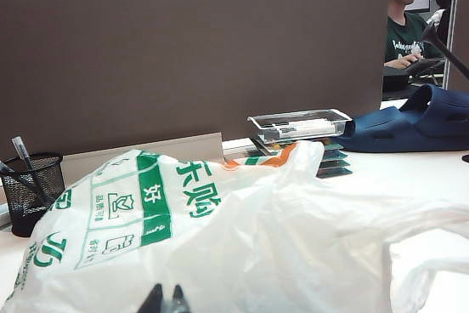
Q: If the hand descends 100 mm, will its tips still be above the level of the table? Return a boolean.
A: True
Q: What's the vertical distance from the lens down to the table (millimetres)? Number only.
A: 272
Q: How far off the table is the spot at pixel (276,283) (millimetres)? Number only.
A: 115
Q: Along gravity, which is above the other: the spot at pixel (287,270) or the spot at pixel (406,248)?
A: spot at pixel (287,270)
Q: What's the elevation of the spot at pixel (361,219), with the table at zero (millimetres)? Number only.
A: 163
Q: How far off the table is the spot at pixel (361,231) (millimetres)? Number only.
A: 159
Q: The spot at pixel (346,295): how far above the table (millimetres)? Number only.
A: 124
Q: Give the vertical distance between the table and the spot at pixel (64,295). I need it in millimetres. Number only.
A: 120
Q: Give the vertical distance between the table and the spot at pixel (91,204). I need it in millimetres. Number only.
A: 133
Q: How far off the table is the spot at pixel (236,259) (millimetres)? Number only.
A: 122
